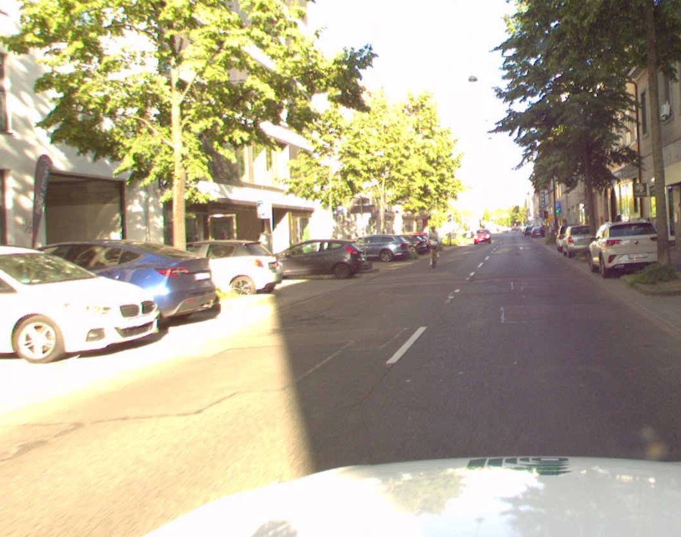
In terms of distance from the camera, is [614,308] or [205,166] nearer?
[614,308]

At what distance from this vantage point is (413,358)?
7286 mm

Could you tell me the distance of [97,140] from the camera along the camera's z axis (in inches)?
683

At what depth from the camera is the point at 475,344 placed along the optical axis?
781cm

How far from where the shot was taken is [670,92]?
22910mm

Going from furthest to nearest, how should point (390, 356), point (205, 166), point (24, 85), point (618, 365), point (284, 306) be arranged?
point (24, 85), point (205, 166), point (284, 306), point (390, 356), point (618, 365)

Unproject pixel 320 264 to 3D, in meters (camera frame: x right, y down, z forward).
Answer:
(-0.46, -0.16, 23.23)

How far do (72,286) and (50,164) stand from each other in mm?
10443

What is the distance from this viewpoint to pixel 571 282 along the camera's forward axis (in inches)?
597

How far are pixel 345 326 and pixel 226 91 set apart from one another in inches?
281

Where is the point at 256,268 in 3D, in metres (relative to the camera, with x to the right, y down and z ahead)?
(-1.86, -0.05, 16.65)

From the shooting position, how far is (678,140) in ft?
69.9

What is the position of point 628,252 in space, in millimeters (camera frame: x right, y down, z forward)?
(7636, -363, 15248)

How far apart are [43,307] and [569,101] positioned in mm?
17871

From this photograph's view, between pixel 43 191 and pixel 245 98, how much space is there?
615cm

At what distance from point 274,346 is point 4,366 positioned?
3.33 m

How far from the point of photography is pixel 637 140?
95.3 feet

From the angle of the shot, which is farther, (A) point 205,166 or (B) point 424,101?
(B) point 424,101

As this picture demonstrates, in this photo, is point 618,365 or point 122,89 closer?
point 618,365

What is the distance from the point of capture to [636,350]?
6.76m

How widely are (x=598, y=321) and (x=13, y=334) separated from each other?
26.5 feet

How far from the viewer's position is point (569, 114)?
21.7 meters

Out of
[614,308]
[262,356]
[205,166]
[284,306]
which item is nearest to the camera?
[262,356]
